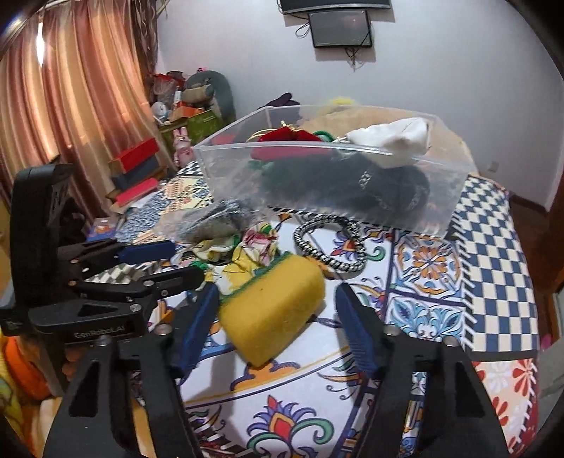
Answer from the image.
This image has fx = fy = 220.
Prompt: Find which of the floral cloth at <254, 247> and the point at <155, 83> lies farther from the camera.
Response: the point at <155, 83>

